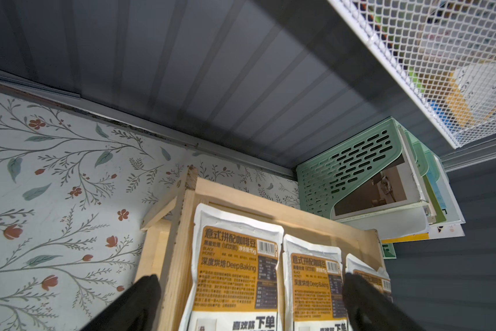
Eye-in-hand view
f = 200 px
How far must you still advance to be level with the yellow-orange-label white coffee pouch at pixel (x=230, y=315) (cm)? Tell me briefly.
Answer:
Roughly 2.2 cm ahead of the tips.
What lateral offset do the fingertips have to make up to be aligned with the yellow-orange-label white coffee pouch at pixel (x=230, y=315) (cm)? Answer in a sentence.
Answer:
I'd say 1.3 cm left.
vertical offset of the yellow-orange-label white coffee pouch at pixel (x=230, y=315) from the tool axis in the gripper frame (cm)? Tell me briefly.
Answer:
6.3 cm down in the tool frame.
